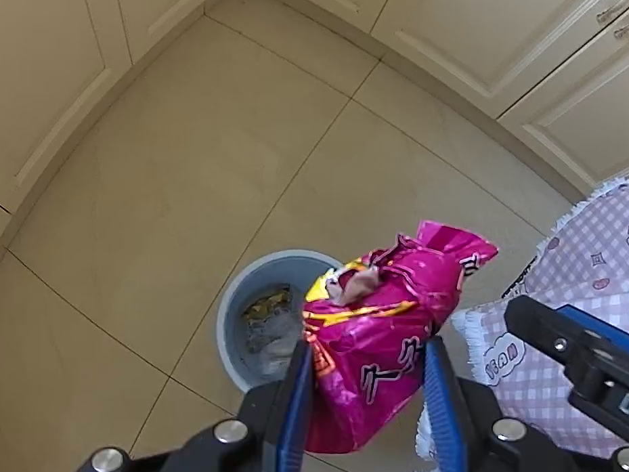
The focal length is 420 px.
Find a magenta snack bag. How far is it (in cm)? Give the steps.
Location: (372, 312)
Edge pixels: (307, 293), (420, 359)
Apparent span = sqrt((420 - 307)^2 + (359 - 293)^2) = 131 px
Real span: about 4.0 cm
Depth = focal length * real span / apparent span = 420 * 4.0 / 131 = 12.8 cm
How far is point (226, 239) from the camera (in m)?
0.855
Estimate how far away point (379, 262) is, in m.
0.130
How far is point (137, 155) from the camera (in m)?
0.831
